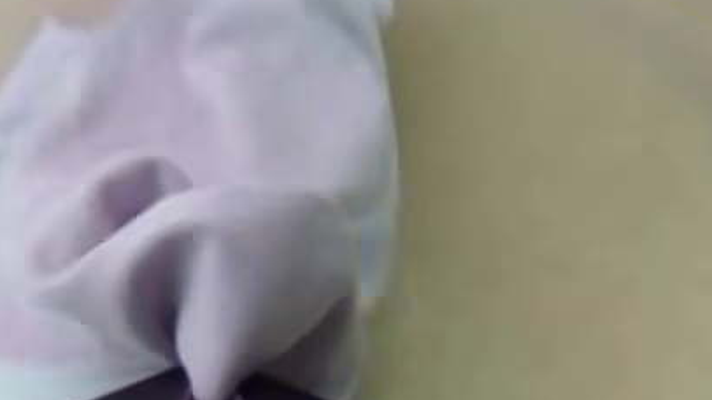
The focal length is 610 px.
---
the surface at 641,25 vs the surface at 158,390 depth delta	32.5 centimetres
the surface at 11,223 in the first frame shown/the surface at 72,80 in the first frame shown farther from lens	the surface at 72,80 in the first frame shown
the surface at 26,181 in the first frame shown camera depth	26.2 centimetres
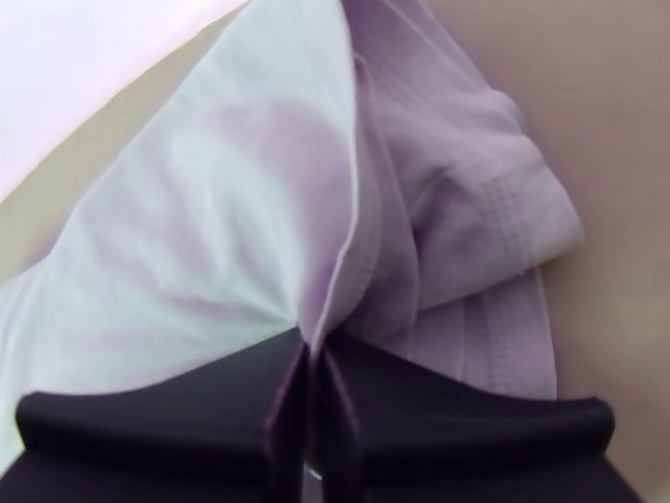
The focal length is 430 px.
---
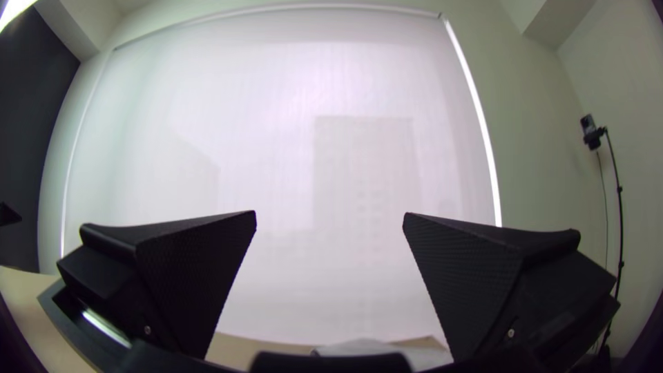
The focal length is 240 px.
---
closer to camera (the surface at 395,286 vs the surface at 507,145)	the surface at 395,286
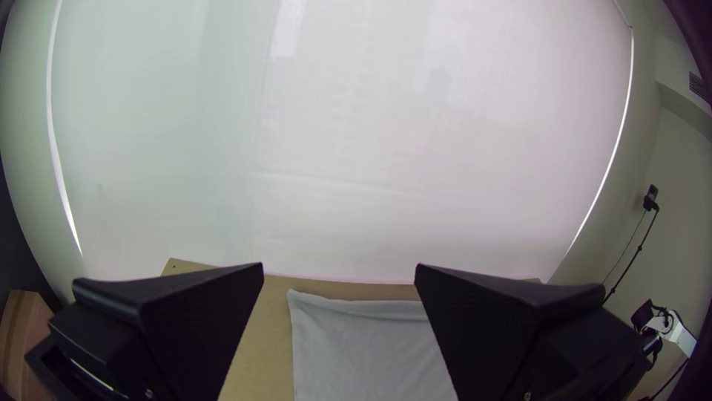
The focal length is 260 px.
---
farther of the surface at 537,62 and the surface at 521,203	the surface at 521,203
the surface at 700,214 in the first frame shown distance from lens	31.7 centimetres
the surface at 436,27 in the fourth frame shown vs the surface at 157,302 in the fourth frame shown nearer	the surface at 157,302 in the fourth frame shown
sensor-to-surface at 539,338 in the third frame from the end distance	9.8 centimetres
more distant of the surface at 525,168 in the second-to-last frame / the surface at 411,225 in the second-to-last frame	the surface at 525,168 in the second-to-last frame
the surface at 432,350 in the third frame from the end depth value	10.8 centimetres
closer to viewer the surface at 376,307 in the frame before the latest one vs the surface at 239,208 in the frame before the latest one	the surface at 376,307 in the frame before the latest one
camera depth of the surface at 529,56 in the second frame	9.7 centimetres
